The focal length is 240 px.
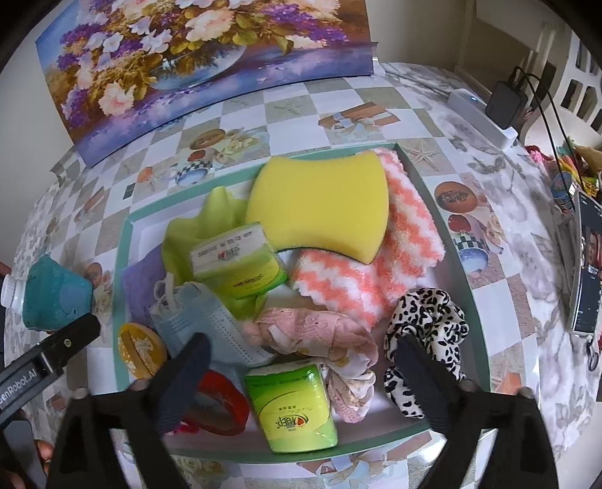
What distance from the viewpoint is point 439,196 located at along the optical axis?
20.8 cm

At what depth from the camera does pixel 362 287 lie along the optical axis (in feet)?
0.500

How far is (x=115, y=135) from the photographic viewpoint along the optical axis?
322 millimetres

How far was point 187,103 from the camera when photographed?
32.4cm

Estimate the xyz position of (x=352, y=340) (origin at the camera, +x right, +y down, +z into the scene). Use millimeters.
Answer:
(28, 52, 122)

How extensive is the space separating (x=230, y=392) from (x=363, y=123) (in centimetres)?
30.7

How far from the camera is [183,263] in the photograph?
0.558ft

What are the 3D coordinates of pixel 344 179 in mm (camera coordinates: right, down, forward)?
(28, -43, 152)

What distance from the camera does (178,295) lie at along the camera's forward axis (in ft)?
0.481

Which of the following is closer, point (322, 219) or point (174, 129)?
point (322, 219)

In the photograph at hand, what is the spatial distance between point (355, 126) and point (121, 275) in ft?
1.009

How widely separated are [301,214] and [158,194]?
215mm

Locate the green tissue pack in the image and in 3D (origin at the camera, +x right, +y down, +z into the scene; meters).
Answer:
[290,406], at (-0.006, 0.095, 0.118)

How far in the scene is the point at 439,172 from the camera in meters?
0.221

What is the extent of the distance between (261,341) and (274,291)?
5.1cm

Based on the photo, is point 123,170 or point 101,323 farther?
point 123,170

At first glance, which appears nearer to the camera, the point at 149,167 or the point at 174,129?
the point at 149,167

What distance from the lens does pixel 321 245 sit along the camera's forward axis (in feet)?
0.521
